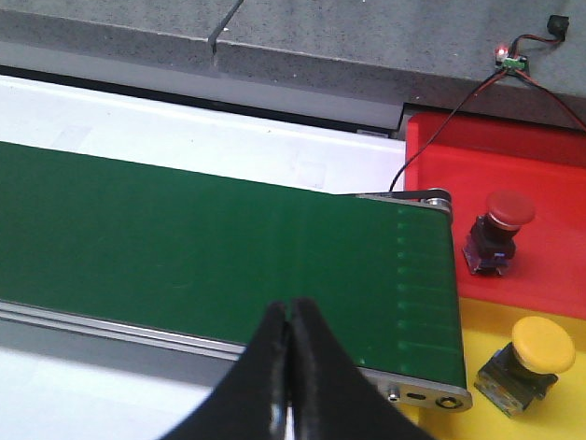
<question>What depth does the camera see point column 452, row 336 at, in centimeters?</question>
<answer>30.2</answer>
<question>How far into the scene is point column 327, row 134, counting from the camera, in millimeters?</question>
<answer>558</answer>
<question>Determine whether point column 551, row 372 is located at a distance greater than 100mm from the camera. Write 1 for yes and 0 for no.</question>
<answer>1</answer>
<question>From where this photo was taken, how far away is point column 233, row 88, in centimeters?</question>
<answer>55.3</answer>
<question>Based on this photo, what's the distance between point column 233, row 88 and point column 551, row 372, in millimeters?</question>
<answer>433</answer>
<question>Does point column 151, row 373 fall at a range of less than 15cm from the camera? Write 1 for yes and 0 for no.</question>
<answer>0</answer>
